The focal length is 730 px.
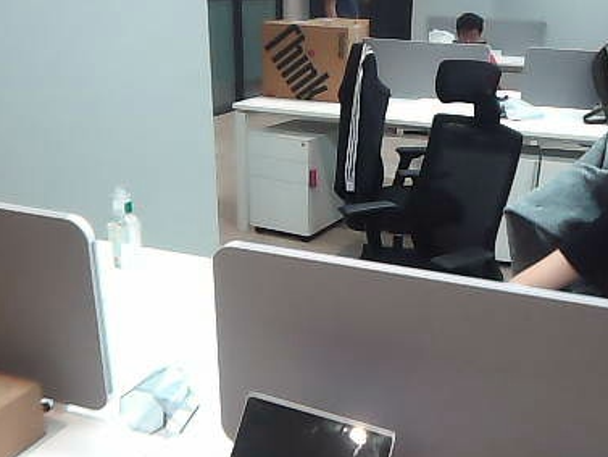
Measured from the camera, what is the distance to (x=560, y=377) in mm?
814

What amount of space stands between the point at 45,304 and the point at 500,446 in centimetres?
66.5

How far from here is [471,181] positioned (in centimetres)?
253.1

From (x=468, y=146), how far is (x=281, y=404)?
5.956ft

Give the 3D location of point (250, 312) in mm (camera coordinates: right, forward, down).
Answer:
(-70, 968, 111)

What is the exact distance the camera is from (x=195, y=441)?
3.804 ft

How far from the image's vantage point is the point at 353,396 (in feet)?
3.10

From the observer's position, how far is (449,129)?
2565 mm

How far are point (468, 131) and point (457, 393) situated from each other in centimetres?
177.8

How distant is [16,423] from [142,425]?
0.592ft

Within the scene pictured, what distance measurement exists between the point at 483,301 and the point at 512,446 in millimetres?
196

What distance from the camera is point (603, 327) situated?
30.46 inches

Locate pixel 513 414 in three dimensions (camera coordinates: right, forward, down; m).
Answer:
(0.252, 0.855, 0.223)

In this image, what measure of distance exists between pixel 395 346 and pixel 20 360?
1.962ft

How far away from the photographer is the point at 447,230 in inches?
102.27

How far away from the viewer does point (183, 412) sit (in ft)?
3.84

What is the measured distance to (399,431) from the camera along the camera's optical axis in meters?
0.94

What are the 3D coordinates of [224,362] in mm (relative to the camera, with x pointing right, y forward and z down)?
(-109, 1017, 186)
